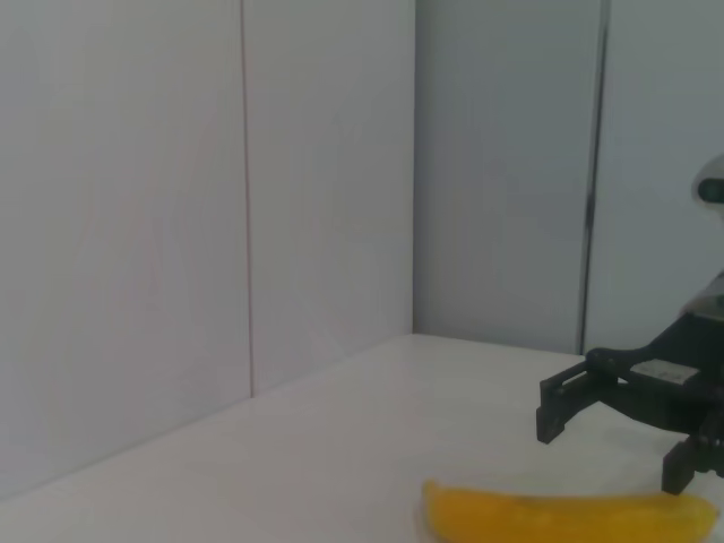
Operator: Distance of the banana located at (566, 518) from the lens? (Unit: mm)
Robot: 422 millimeters, roughly.
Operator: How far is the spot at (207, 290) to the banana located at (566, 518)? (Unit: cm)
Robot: My estimate is 38.4 centimeters.
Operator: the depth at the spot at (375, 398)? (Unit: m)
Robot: Roughly 0.731 meters.
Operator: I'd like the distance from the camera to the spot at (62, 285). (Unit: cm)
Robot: It's roughly 52.5 centimeters from the lens.
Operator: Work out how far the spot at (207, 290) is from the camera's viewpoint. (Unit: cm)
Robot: It's 66.2 centimeters away.
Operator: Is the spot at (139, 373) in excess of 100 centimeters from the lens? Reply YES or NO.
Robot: NO.
